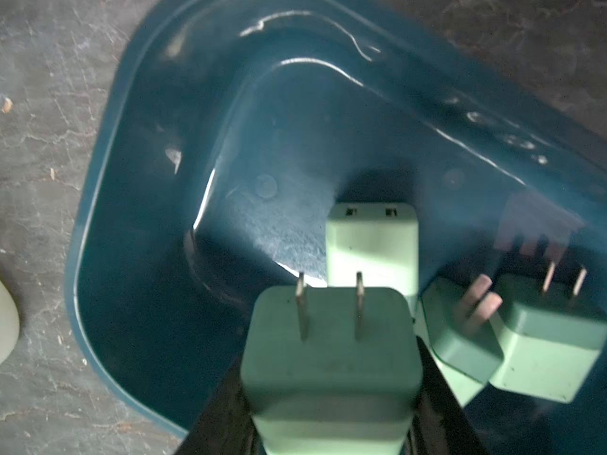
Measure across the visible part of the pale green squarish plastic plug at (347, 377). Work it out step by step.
Real size ≈ 4.2 cm
Edges: (241, 369), (420, 384)
Size in the image = √((420 − 241)² + (384 − 369)²) = 180 px
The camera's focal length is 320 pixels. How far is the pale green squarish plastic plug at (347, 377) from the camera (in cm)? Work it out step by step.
Distance = focal length × real size / size in the image = 320 × 4.2 / 180 = 7.5 cm
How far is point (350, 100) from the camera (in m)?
0.151
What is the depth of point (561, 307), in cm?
14.2
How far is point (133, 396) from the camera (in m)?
0.131
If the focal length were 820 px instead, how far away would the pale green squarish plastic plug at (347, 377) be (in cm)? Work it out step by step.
Distance = focal length × real size / size in the image = 820 × 4.2 / 180 = 19.1 cm
